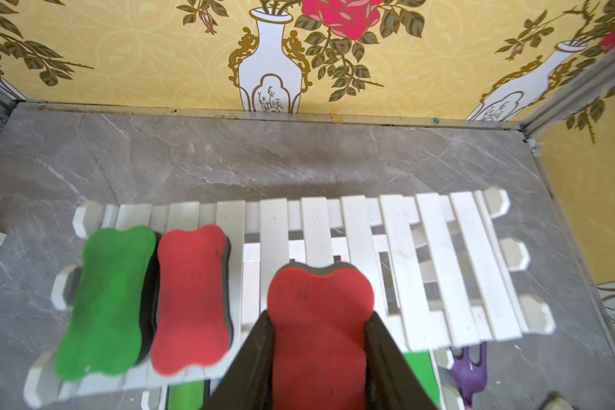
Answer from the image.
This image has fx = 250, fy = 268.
**Question:** How wide is the green eraser at x=106, y=302, so I know how far to open the claw?
**Answer:** It measures about 0.040 meters.

**Question:** Say which is more distant from the camera: the red eraser at x=319, y=294 or the white slatted shelf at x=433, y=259.
**Answer:** The white slatted shelf, I'd say.

